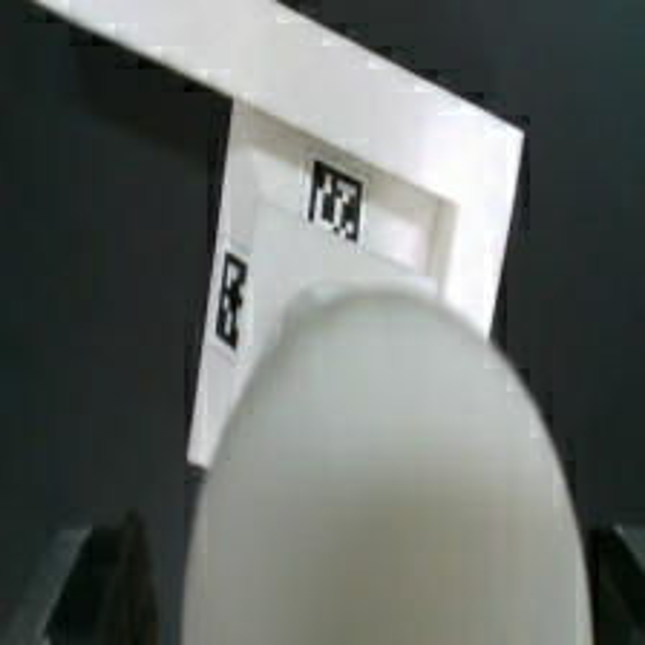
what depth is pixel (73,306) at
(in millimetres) Approx. 190 mm.
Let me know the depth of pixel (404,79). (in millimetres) Approx. 162 mm.
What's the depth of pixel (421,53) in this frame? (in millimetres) Approx. 192 mm.
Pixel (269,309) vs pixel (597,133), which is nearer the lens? Pixel (269,309).
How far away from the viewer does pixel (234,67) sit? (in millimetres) Approx. 156 mm.
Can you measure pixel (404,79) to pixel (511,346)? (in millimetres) Approx. 93 mm.
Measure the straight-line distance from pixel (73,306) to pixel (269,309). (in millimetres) Approx. 106 mm.
